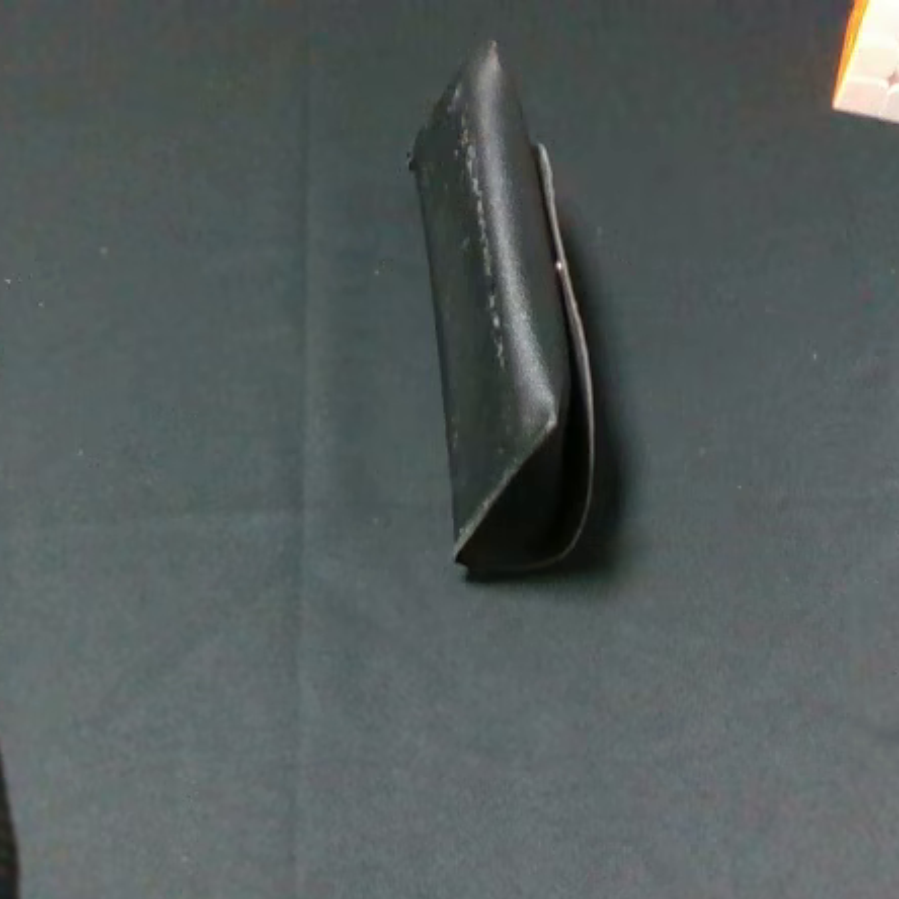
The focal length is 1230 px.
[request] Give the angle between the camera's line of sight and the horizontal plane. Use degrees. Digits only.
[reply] 56
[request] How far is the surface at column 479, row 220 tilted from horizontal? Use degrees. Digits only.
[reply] 68
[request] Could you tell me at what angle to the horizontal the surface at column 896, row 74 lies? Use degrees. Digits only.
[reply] 89
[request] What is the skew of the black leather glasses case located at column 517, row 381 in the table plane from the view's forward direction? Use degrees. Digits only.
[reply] 8
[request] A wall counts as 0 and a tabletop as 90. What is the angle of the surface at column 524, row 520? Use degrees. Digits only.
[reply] 5
